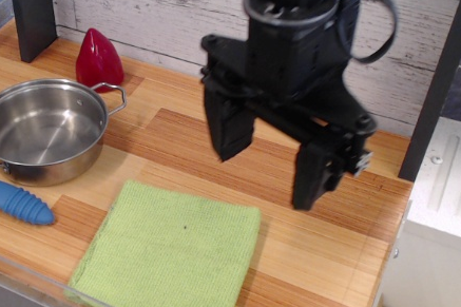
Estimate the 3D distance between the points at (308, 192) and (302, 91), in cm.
5.0
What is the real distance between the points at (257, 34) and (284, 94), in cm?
3.0
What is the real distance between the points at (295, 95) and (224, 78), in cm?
4.8
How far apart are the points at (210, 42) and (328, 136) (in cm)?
8.0
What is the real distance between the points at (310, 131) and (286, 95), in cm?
2.4
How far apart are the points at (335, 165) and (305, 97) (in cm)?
3.5
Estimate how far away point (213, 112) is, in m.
0.340
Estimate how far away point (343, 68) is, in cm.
30.8
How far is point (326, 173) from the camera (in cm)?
30.0
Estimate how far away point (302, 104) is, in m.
0.291
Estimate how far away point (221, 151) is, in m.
0.357
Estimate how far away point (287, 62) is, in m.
0.281
